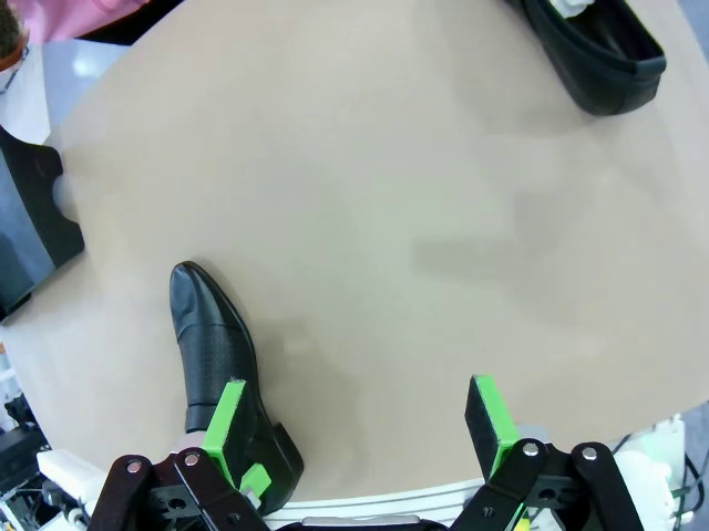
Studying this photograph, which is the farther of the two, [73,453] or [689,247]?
[73,453]

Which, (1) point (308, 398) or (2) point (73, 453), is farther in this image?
(2) point (73, 453)

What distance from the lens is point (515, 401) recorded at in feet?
1.100

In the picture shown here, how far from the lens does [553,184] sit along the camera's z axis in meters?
0.290

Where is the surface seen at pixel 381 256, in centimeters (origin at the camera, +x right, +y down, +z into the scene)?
(2.3, -1.6, 34.5)

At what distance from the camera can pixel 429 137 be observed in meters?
0.312

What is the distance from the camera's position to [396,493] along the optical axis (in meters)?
0.395

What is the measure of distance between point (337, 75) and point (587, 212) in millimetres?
241

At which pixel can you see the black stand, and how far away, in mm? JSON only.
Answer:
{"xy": [28, 221], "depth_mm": 385}

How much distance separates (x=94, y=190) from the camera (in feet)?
1.427

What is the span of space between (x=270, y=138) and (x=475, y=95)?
0.610 ft

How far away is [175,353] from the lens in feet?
1.452

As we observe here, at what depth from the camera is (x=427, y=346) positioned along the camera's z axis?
0.350m

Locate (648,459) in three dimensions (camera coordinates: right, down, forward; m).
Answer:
(0.405, 0.256, 0.404)

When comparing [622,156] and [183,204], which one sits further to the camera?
[183,204]

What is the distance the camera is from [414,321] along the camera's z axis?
0.348m

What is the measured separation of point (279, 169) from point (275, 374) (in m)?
0.207

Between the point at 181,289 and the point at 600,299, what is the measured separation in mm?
392
